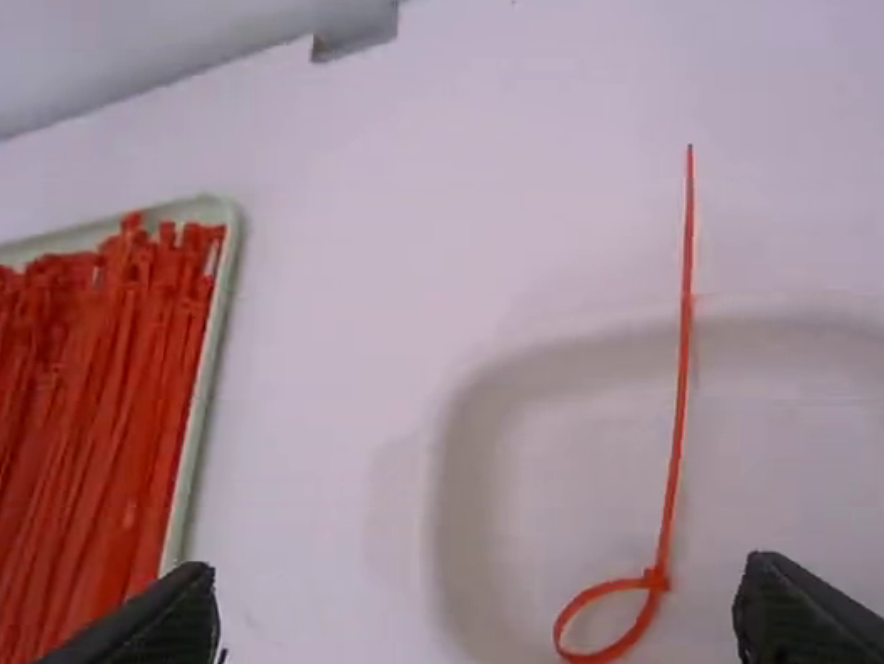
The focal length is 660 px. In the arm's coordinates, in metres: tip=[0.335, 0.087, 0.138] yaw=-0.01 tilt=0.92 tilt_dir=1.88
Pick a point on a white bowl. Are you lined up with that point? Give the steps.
White bowl: at (473, 447)
Spot straight below the gripper: (661, 618)
Gap right in the image ~ -0.066 m
Gap up in the image ~ 0.066 m
Image right, in the arm's axes = (cos(yaw), sin(yaw)) = (cos(-0.01), sin(-0.01)) = (1.000, -0.010)
Image up, in the arm's axes = (-sin(yaw), cos(yaw)) = (0.010, 1.000)
Move = gap right * image right + gap up * image up = -0.066 * (1.000, -0.010) + 0.066 * (0.010, 1.000) = (-0.065, 0.067) m
Goal = tip + move = (0.335, 0.087) + (-0.065, 0.067) = (0.270, 0.154) m
Distance to move = sqrt((-0.065)**2 + 0.067**2) = 0.093 m
Lined up (within 0.02 m)? 0.093 >= 0.02, so no
